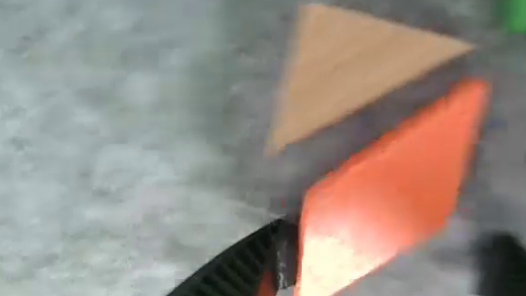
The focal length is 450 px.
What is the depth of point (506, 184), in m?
0.106
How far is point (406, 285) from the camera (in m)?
0.120
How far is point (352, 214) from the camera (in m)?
0.102
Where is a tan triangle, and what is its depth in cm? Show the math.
Location: (347, 71)
Opposite edges: (321, 3), (372, 101)
Span in the image = sqrt((372 - 321)^2 + (101 - 3)^2) = 110 px
Physical span: about 2.4 cm
Distance from the camera = focal length * physical span / span in the image = 450 * 2.4 / 110 = 9.8 cm
